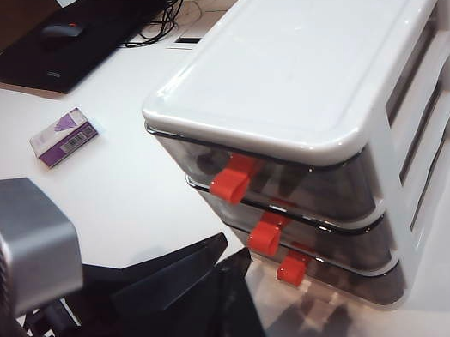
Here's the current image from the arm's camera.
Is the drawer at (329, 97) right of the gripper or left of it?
Right.
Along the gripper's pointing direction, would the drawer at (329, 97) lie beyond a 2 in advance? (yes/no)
Yes.
